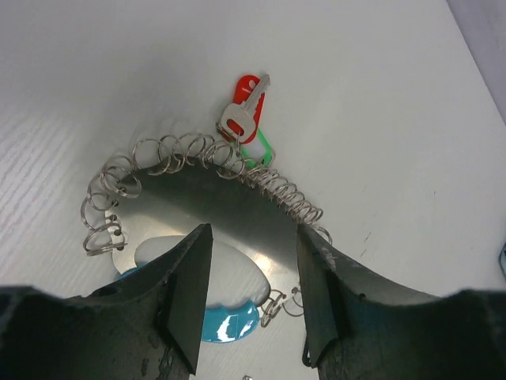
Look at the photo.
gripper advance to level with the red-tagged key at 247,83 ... 11.3 cm
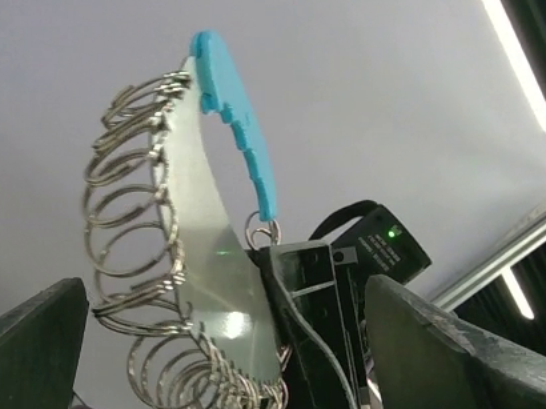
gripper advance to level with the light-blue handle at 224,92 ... 6.3 cm
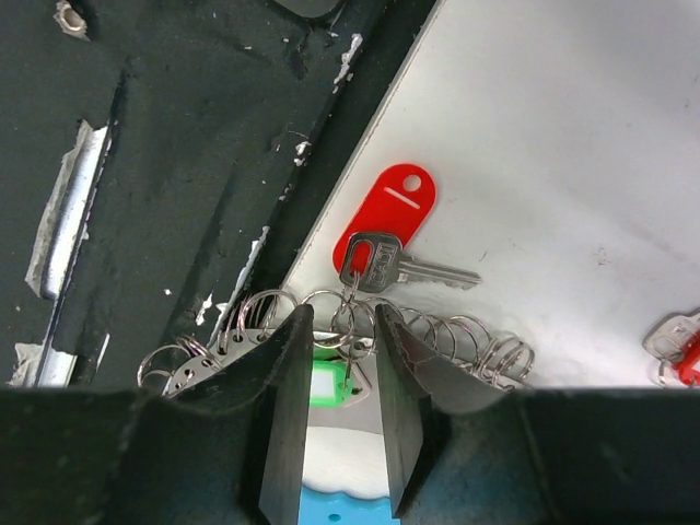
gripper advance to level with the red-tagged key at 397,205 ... 2.9 cm
